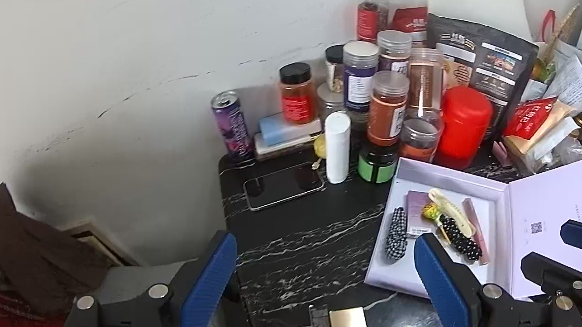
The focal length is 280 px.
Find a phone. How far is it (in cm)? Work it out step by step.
Pixel: (284, 185)
Opposite edges: (245, 197), (319, 173)
Apparent size = sqrt((319 - 245)**2 + (197 - 173)**2) = 78 px
True size ~ 14.5 cm
Distance from the camera = focal length * true size / apparent size = 280 * 14.5 / 78 = 52.1 cm
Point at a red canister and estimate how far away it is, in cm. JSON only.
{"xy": [465, 107], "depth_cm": 43.5}
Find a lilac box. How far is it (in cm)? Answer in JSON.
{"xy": [546, 205], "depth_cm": 33.9}
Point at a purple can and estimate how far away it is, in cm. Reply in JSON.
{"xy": [226, 103], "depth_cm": 47.6}
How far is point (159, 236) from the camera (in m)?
0.703
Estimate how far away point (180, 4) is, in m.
0.358
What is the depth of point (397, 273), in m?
0.393
